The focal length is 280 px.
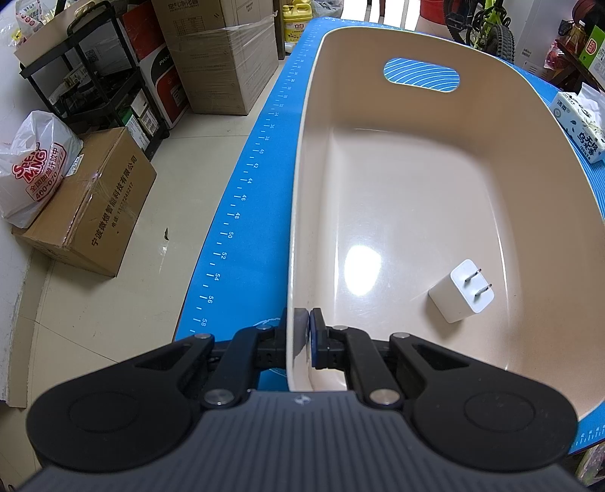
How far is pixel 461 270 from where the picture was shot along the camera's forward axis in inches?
6.78

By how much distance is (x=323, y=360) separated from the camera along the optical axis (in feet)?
0.317

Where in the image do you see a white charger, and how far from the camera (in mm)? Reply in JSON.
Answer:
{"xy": [461, 291], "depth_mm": 166}

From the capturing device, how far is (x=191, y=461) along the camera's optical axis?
0.117 feet

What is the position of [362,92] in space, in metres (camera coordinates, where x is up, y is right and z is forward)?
(0.155, 0.058, 0.248)

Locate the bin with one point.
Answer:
(299,227)

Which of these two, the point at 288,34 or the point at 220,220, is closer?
the point at 220,220

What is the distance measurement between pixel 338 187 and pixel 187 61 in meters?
0.864

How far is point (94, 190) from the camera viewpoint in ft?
1.899

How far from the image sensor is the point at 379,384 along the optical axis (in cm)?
6.1

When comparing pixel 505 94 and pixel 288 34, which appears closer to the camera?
pixel 505 94

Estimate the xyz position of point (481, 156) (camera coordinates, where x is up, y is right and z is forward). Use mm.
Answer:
(102, 198, 259)

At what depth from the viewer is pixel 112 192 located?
2.132ft

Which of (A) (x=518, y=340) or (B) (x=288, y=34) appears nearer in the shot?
(A) (x=518, y=340)

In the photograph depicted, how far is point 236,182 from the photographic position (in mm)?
265

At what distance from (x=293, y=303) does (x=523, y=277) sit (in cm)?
22.4

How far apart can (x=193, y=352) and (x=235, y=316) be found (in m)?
0.142

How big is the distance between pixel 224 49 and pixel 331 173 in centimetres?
74.8

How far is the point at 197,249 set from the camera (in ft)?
2.446
